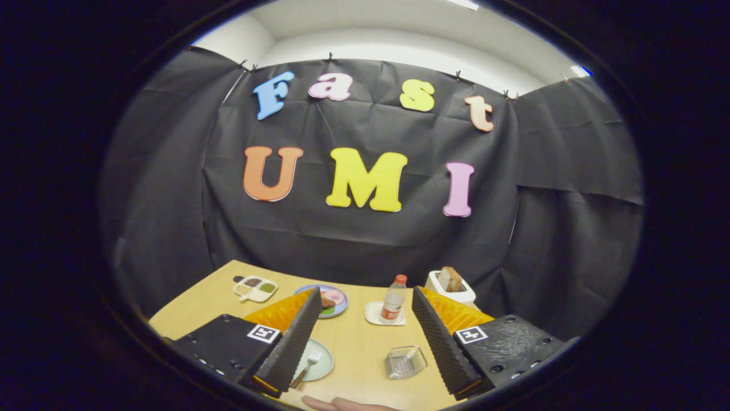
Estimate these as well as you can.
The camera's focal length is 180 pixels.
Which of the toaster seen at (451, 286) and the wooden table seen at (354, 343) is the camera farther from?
The toaster.

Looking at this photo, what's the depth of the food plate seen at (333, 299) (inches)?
About 23.4in.

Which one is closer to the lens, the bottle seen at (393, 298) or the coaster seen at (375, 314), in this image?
The bottle.

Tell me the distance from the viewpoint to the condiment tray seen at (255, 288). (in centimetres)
About 55.3cm.

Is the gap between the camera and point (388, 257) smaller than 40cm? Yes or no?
No.

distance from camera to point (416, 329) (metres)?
About 0.465m.

